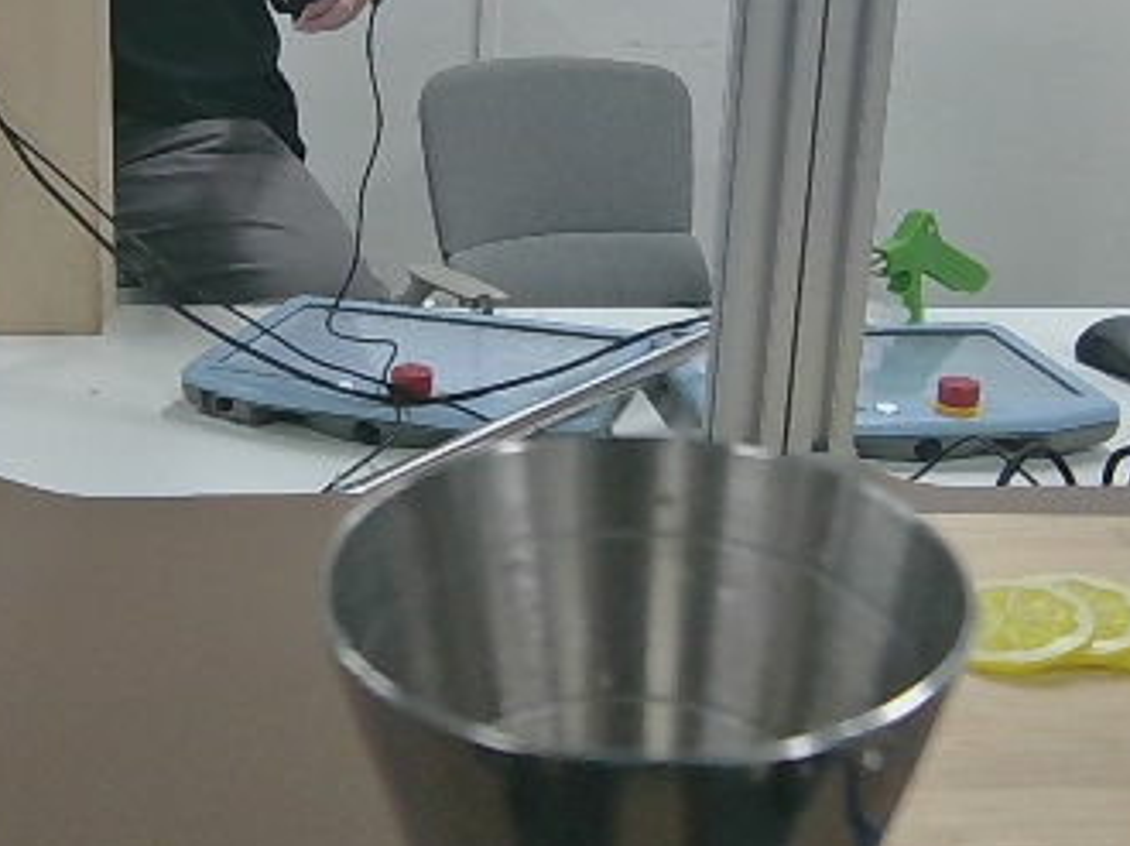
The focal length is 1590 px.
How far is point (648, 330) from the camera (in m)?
1.212
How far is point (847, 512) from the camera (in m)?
0.198
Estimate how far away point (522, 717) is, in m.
0.209
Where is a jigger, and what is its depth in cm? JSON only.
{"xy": [652, 673], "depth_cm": 21.0}
